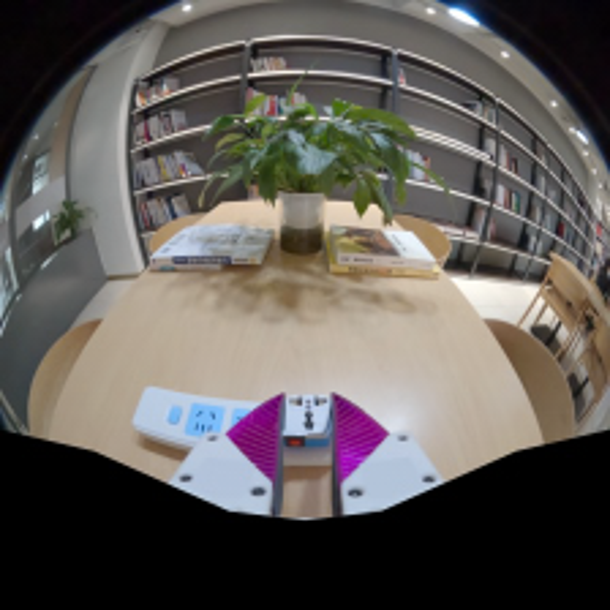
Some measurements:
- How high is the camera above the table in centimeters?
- Roughly 21.9 centimetres.
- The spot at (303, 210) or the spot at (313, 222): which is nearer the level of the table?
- The spot at (313, 222).
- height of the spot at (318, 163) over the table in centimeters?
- Roughly 20.2 centimetres.
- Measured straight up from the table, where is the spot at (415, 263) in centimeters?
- Roughly 3.0 centimetres.
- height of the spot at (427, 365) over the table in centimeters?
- Roughly 0.0 centimetres.
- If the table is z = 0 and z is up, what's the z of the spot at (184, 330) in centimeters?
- Roughly 0.0 centimetres.
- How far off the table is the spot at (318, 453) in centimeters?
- Roughly 3.0 centimetres.
